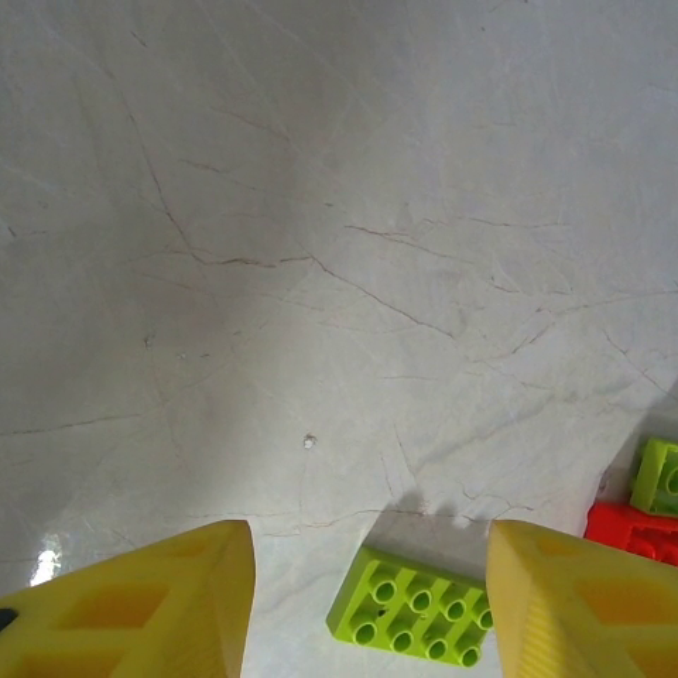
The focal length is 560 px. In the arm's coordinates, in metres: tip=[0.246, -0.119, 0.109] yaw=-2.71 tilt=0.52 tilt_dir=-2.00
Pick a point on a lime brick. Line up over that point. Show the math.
Lime brick: pixel (415, 610)
Going straight down, the gripper lands at: (252, 418)
Offset right in the picture: about 0.052 m
Offset up in the picture: about -0.074 m
Picture right, in the arm's axes = (cos(yaw), sin(yaw)) = (cos(-2.71), sin(-2.71)) = (-0.908, -0.418)
Picture up, in the arm's axes = (-sin(yaw), cos(yaw)) = (0.418, -0.908)
Move = offset right * picture right + offset up * picture up = 0.052 * (-0.908, -0.418) + (-0.074) * (0.418, -0.908) = (-0.078, 0.045) m
Goal = tip + move = (0.246, -0.119) + (-0.078, 0.045) = (0.168, -0.074) m
Length of the move = sqrt((-0.078)^2 + 0.045^2) = 0.090 m
Already lined up (within 0.02 m)? 0.090 >= 0.02, so no
